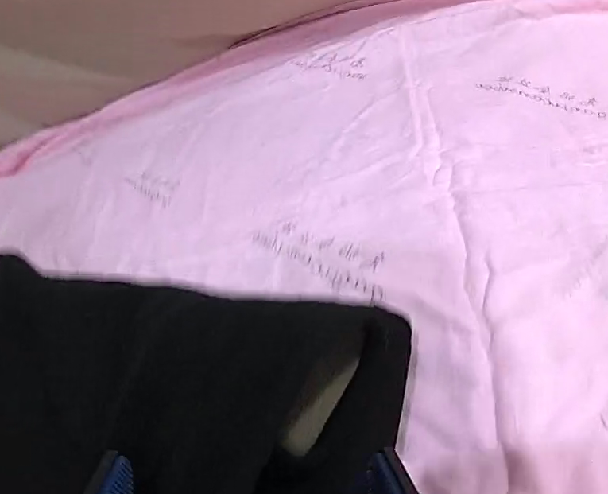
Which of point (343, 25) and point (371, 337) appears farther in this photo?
point (343, 25)

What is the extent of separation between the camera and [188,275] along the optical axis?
0.296 metres

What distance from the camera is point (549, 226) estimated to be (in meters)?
0.216

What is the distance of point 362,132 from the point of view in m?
0.339

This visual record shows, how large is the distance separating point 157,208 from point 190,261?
0.093 metres

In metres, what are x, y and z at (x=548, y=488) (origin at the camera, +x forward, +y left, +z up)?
(0.133, -0.085, -0.075)

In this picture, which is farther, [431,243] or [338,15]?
[338,15]

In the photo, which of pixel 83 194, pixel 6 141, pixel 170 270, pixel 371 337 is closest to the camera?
pixel 371 337

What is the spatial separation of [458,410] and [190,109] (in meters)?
0.449

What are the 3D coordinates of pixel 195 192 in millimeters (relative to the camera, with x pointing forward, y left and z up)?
(370, 83, 43)

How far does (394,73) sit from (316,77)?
0.082 m

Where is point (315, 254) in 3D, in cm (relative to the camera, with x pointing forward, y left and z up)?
(26.4, -0.6, -0.4)

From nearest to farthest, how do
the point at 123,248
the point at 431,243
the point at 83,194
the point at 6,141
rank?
the point at 431,243 → the point at 123,248 → the point at 83,194 → the point at 6,141

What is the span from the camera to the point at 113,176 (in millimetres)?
473

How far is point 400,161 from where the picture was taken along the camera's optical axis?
0.975ft

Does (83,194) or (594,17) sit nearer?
(594,17)

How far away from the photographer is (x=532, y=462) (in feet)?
0.466

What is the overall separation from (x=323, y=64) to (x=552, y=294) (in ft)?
1.121

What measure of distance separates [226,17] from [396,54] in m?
0.223

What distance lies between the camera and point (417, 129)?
317 mm

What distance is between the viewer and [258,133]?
1.319 feet

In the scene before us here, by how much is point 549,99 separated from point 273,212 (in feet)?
0.670

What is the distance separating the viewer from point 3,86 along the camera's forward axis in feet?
1.950
